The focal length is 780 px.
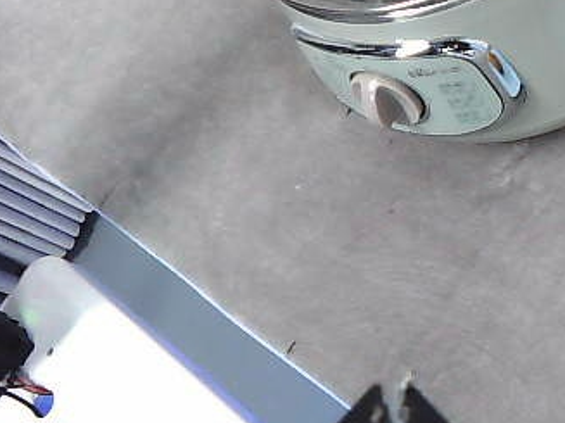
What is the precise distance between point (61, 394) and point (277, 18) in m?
0.310

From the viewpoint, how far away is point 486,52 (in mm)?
340

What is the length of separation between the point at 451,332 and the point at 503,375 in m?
0.039

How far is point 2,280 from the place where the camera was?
174.6cm

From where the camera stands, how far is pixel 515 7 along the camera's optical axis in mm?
322

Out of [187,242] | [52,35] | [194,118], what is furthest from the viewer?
[52,35]

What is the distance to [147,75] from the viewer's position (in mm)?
641

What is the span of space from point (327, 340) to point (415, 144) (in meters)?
0.131

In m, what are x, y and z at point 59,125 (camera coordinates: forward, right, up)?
(0.681, -0.181, 0.070)

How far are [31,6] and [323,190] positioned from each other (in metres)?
0.416

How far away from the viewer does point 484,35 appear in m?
0.334

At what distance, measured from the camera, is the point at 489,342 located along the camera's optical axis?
1.295 ft

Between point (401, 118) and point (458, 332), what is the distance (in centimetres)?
11.8

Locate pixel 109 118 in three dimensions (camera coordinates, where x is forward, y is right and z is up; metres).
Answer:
(0.646, -0.134, 0.073)

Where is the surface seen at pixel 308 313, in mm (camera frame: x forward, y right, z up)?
(467, 15, -61)

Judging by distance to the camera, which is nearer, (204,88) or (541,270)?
(541,270)

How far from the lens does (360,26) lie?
35.2 cm

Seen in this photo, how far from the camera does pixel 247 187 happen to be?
535mm

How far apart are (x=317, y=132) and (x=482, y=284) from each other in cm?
16.6

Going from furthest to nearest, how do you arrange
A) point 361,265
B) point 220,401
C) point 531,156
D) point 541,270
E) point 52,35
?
point 52,35 > point 220,401 > point 361,265 > point 531,156 > point 541,270

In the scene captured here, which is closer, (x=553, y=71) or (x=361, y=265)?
(x=553, y=71)

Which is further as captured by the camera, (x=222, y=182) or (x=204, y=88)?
(x=204, y=88)

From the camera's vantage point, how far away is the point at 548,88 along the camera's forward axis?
36.3 cm
